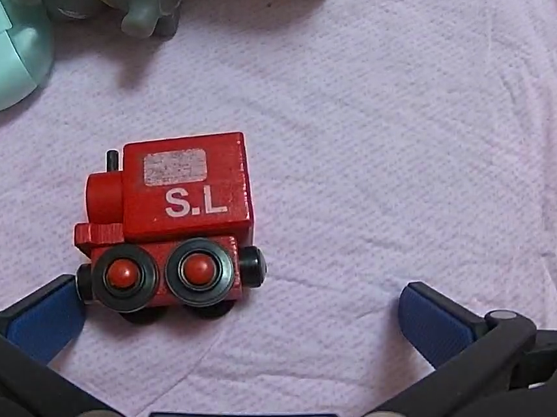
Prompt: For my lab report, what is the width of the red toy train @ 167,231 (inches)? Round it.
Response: It's about 2in across.

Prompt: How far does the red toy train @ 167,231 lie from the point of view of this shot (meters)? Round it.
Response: Roughly 0.13m.

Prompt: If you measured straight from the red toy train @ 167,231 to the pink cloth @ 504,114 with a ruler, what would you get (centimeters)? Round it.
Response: Roughly 14cm.

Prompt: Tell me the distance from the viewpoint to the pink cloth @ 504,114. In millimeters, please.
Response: The depth is 173mm.

